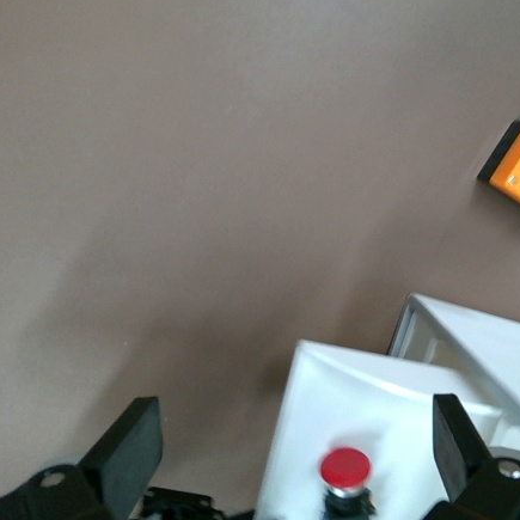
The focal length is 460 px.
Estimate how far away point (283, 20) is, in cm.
43.0
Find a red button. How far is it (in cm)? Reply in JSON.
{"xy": [346, 466], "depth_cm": 30.4}
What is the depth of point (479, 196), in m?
0.484
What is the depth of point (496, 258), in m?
0.500
